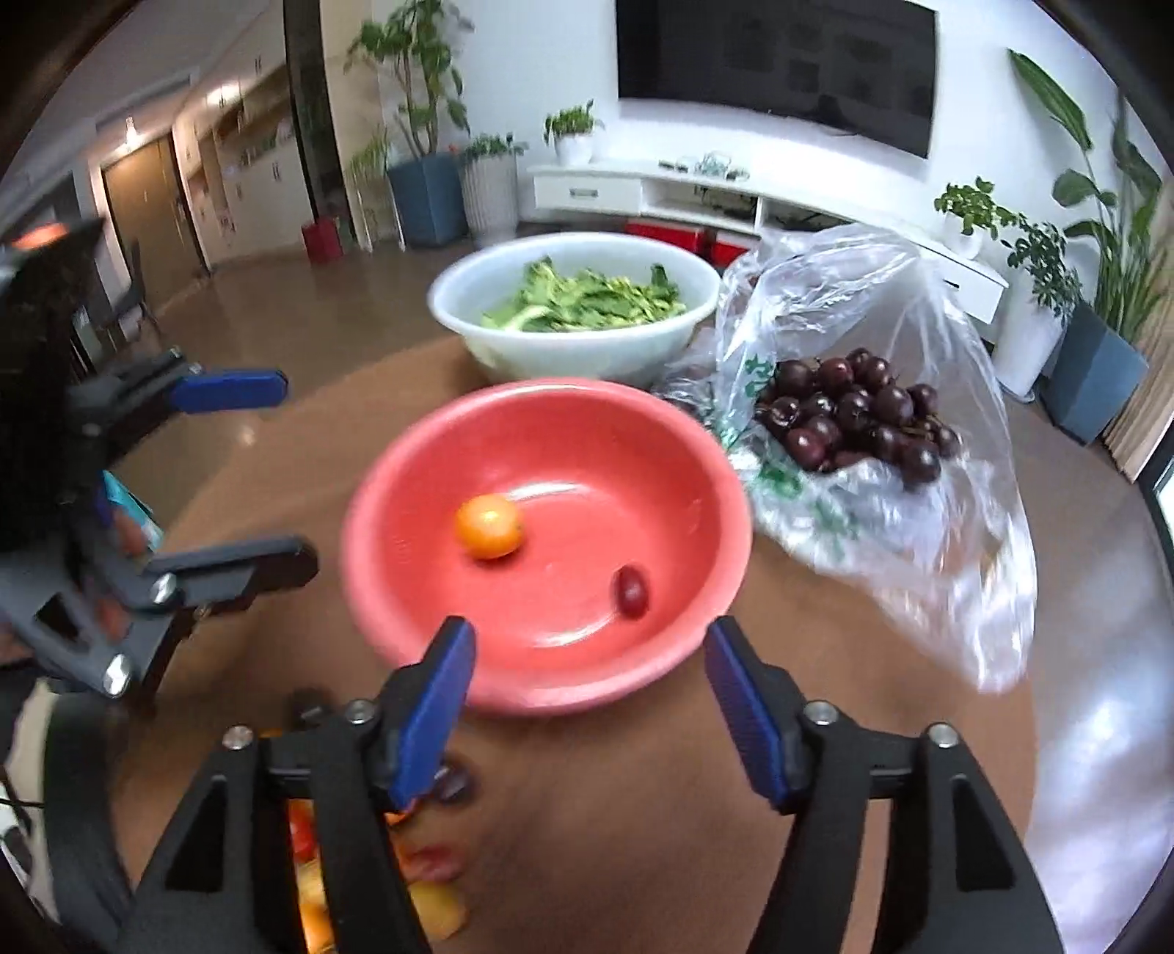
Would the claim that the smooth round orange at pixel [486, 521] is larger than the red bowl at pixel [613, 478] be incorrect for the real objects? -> yes
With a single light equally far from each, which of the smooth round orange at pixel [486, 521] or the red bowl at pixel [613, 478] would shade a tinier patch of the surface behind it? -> the smooth round orange
